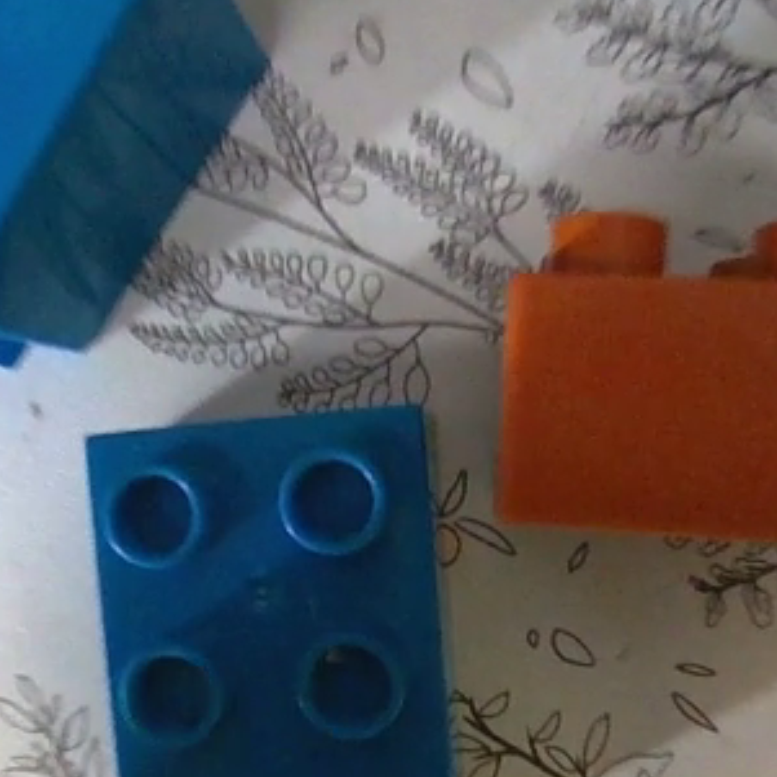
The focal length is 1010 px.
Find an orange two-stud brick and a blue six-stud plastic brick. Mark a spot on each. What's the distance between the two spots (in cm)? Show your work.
Orange two-stud brick: pixel (721, 409), depth ≈ 7.4 cm
Blue six-stud plastic brick: pixel (277, 669), depth ≈ 9.0 cm
Difference in the image plane ≈ 4.0 cm
Depth difference = 9.0 − 7.4 = 1.6 cm
Straight-line distance = √(difference in the image plane² + depth difference²) = √(4.0² + 1.6²) = 4.3 cm
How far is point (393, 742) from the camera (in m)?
0.089
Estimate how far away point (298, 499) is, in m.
0.088
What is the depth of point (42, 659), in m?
0.115
